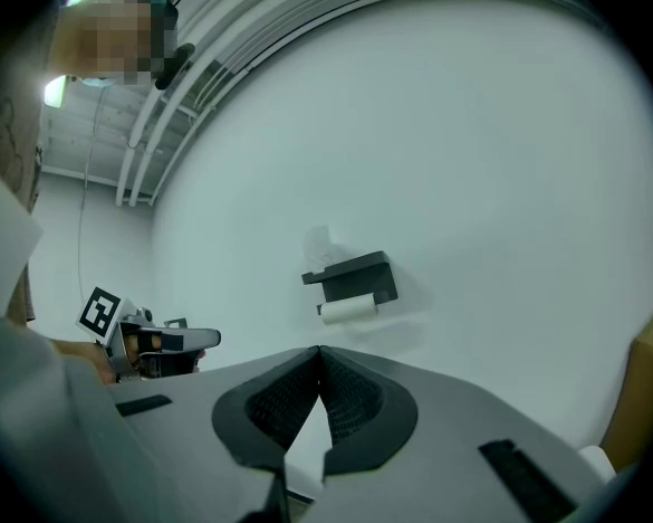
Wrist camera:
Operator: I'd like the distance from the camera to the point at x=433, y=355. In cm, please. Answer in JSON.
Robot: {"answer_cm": 29.3}
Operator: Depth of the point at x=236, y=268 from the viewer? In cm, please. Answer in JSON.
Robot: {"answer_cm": 58.3}
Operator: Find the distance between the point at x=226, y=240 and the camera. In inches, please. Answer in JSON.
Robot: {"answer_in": 24.7}
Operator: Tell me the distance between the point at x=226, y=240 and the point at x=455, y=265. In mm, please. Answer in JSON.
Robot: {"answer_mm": 758}
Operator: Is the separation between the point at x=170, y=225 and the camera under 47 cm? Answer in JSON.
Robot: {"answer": false}
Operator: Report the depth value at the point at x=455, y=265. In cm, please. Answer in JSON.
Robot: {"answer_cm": 29.5}
